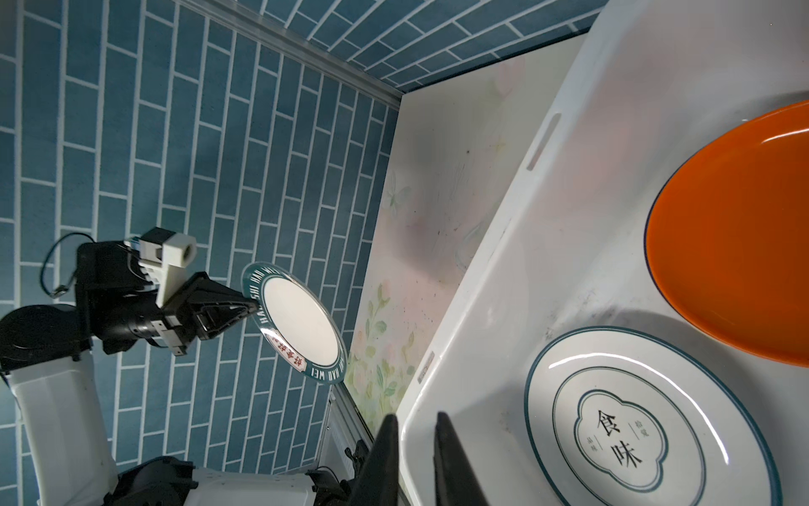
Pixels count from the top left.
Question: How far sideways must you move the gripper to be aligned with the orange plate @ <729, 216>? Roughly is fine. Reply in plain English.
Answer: Lining my fingers up with the orange plate @ <729, 216> takes a sideways move of 23 centimeters right.

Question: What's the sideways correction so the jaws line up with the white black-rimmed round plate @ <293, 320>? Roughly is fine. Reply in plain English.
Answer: To line the gripper up with the white black-rimmed round plate @ <293, 320>, it needs to move 15 centimeters left.

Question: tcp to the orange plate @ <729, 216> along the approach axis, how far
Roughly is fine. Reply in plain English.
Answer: Measured along the approach axis, the fingertips are short of the orange plate @ <729, 216> by 14 centimeters.

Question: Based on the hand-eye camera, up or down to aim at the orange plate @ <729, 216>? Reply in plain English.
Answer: In the wrist camera image, pointing straight at the orange plate @ <729, 216> requires the gripper to move up.

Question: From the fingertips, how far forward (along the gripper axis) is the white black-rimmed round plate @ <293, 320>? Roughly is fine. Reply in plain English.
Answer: The forward distance from the fingertips along the approach axis to the white black-rimmed round plate @ <293, 320> is 23 centimeters.

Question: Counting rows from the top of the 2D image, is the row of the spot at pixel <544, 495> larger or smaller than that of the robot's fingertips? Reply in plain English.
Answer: The row number is larger for the spot at pixel <544, 495>.

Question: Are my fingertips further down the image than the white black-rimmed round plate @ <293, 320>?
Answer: Yes.

